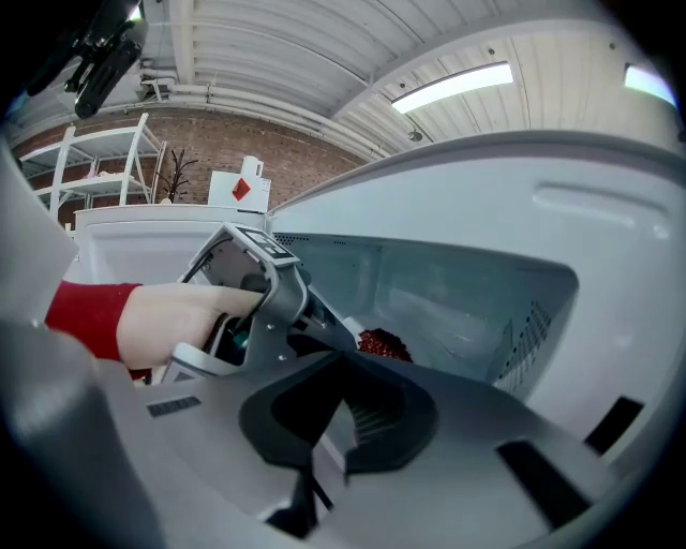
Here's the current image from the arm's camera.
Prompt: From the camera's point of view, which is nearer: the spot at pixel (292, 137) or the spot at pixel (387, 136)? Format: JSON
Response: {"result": "spot at pixel (292, 137)"}

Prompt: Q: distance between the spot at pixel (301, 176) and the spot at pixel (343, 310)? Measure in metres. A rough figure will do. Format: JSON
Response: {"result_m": 2.1}

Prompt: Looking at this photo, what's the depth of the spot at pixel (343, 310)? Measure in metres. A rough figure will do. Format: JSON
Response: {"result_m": 0.4}

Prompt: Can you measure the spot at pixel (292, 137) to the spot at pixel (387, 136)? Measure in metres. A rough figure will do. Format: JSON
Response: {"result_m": 1.5}

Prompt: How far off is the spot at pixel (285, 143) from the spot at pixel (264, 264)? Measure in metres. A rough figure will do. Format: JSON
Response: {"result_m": 2.4}

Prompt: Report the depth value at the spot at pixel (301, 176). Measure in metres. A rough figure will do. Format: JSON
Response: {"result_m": 1.9}

